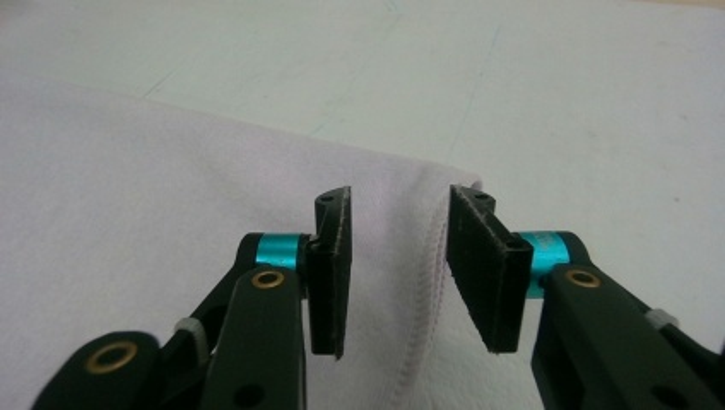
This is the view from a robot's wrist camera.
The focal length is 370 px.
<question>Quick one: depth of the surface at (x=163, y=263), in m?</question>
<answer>About 0.164 m.</answer>
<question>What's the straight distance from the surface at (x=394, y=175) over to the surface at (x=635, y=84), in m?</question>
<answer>Around 0.144 m.</answer>
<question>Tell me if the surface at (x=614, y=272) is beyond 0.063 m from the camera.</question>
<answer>Yes</answer>
